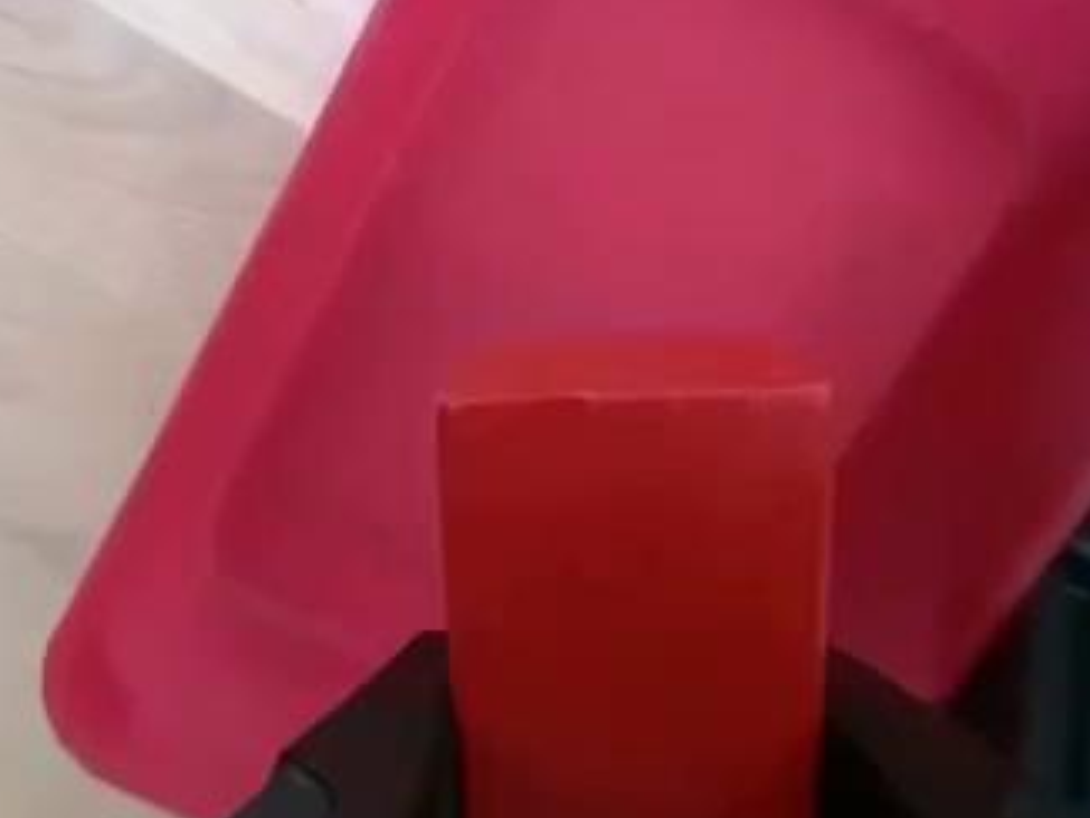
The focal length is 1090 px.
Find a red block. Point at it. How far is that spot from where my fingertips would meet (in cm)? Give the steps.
Where the fingertips would meet: pixel (612, 675), depth ≈ 10.9 cm
Red block: pixel (632, 454), depth ≈ 7.9 cm
Forward = object depth - fingertip depth = 7.9 - 10.9 = -3.0 cm
Right of the fingertips ≈ -0.2 cm
Down from the fingertips ≈ -2.1 cm
Total distance = sqrt(forward^2 + right^2 + down^2) = sqrt((-3.0)^2 + (-0.2)^2 + (-2.1)^2) = 3.7 cm
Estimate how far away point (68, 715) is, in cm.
16.5
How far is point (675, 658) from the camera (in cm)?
8.3
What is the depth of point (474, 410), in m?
0.079
